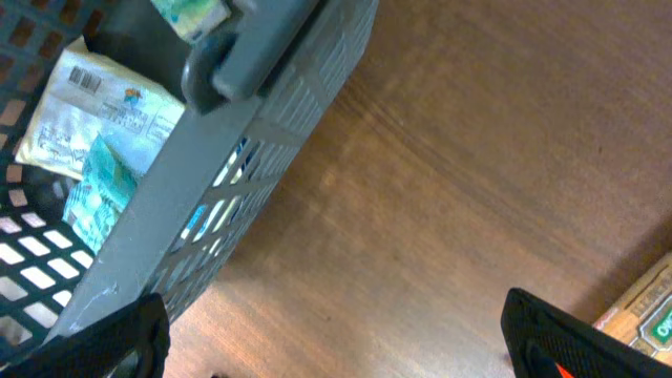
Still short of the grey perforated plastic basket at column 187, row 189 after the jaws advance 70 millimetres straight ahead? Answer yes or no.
No
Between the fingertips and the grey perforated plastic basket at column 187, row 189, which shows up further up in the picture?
The grey perforated plastic basket at column 187, row 189
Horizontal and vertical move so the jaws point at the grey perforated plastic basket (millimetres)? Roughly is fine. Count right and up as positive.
(-61, 10)
